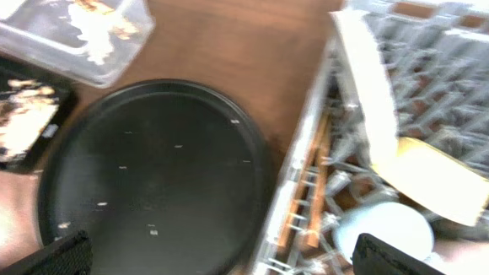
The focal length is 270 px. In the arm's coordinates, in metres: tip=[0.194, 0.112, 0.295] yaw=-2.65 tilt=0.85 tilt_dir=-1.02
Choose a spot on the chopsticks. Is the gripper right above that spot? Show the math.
Chopsticks: at (318, 198)
Spot straight below the gripper: (236, 262)
Offset right in the image ~ 0.120 m
Offset up in the image ~ 0.086 m
Image right, in the arm's axes = (cos(yaw), sin(yaw)) = (cos(-2.65), sin(-2.65)) = (-0.882, -0.472)
Image up, in the arm's axes = (-sin(yaw), cos(yaw)) = (0.472, -0.882)
Move = offset right * image right + offset up * image up = 0.120 * (-0.882, -0.472) + 0.086 * (0.472, -0.882) = (-0.065, -0.132) m
New position = tip + move = (0.194, 0.112) + (-0.065, -0.132) = (0.129, -0.020) m
Length of the move = sqrt((-0.065)**2 + (-0.132)**2) = 0.147 m
Lined up (within 0.02 m)? 0.147 >= 0.02, so no
